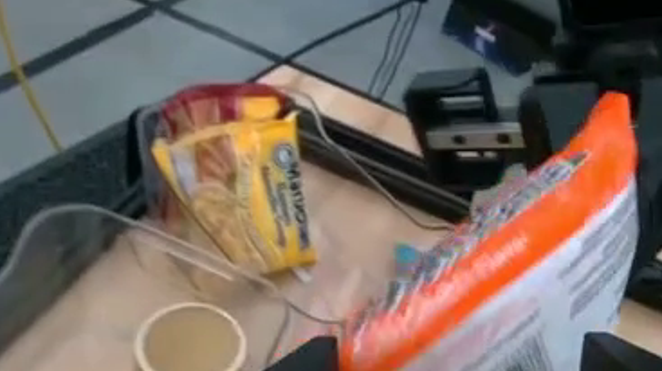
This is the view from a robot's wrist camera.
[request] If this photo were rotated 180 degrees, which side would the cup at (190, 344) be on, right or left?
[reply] right
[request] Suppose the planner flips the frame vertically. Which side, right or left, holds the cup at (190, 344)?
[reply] left
